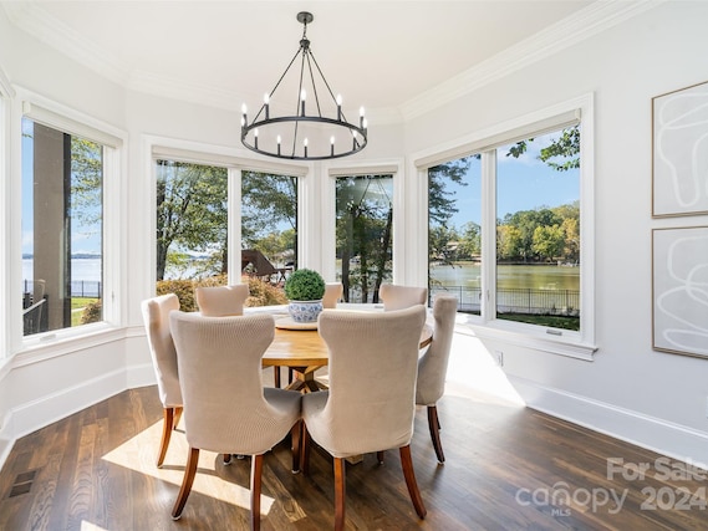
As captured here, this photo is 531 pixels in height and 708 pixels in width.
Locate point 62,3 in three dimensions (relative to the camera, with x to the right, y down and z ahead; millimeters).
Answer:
(-1899, -1711, 2388)

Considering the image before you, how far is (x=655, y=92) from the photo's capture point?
2.43 metres

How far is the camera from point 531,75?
312 cm

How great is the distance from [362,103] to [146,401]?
3.55m

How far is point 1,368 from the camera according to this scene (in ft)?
7.03

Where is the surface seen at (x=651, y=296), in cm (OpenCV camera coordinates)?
(185, 19, 245)

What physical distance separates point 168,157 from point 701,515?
442 cm

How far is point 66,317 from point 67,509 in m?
1.71

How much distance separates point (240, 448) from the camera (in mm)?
1628

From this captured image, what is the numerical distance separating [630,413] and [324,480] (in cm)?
201

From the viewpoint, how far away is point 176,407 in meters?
2.07

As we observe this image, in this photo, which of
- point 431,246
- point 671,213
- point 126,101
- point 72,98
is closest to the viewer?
point 671,213

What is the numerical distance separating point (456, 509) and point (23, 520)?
1.98 metres

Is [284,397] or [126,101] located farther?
[126,101]

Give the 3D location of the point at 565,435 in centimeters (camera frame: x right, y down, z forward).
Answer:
(140, 113, 259)

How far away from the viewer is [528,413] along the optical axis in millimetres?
2960

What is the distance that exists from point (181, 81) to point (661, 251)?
4.04 meters

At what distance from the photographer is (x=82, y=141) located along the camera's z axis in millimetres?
3031

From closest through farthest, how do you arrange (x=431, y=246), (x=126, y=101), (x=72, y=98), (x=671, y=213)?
(x=671, y=213)
(x=72, y=98)
(x=126, y=101)
(x=431, y=246)

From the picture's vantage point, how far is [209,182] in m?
3.93

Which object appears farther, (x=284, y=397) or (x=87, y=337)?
(x=87, y=337)

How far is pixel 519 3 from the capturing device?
8.44 ft
